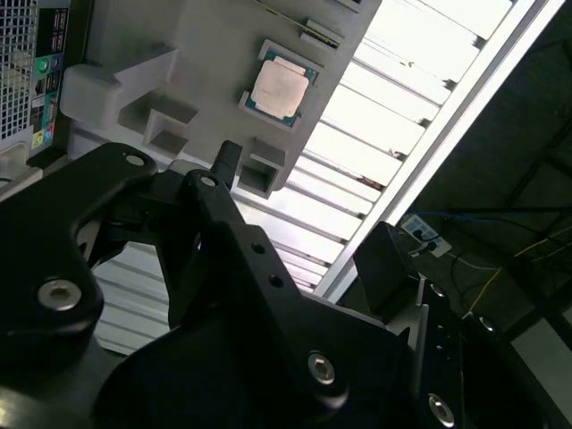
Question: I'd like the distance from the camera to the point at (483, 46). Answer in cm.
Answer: 31.0 centimetres.

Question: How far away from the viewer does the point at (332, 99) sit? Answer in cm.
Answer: 33.5 centimetres.

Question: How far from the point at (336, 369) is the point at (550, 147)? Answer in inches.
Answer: 57.4 inches.

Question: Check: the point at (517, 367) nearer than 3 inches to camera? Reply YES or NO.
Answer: NO.

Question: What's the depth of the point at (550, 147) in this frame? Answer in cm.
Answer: 118.7 centimetres.

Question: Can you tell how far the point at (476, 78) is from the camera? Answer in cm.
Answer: 32.1 centimetres.

